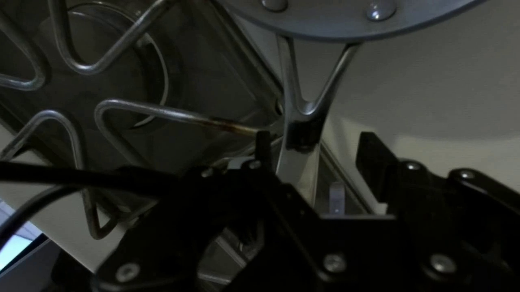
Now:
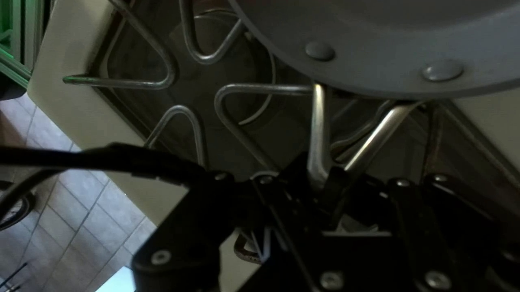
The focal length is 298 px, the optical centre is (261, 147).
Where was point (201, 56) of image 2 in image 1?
[79, 66]
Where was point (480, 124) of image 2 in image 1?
[338, 158]
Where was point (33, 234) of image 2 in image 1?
out of view
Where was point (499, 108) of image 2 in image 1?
[352, 148]
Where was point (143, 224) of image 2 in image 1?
hidden
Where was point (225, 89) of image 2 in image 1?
[106, 103]
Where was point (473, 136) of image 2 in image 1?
[332, 167]
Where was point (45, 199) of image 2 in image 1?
out of view
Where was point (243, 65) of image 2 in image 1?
[130, 75]
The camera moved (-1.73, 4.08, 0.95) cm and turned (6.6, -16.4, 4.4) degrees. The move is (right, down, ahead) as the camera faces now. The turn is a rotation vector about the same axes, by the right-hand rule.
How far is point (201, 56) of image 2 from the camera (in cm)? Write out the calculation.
Same point in image 1: (79, 66)
Lens distortion: small
With the camera's turn undone = (79, 66) rotated by (-6.6, 16.4, -4.4) degrees = (180, 118)
Parallax in y = 118 − 56 = 62 px
Pixels from centre = 118 − 147 = -29 px
Depth = (focal length × move down − pixels from centre × move ahead) / parallax = (298 × 4.08 − (-29) × 0.95) / 62 = (1215.84 − (-27.55)) / 62 = 1243.39 / 62 = 20.1 cm
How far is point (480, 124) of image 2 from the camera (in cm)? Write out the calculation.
Same point in image 1: (338, 158)
Lens distortion: small
With the camera's turn undone = (338, 158) rotated by (-6.6, 16.4, -4.4) degrees = (443, 186)
Parallax in y = 186 − 124 = 62 px
Pixels from centre = 186 − 147 = 39 px
Depth = (focal length × move down − pixels from centre × move ahead) / parallax = (298 × 4.08 − 39 × 0.95) / 62 = (1215.84 − 37.05) / 62 = 1178.79 / 62 = 19.0 cm
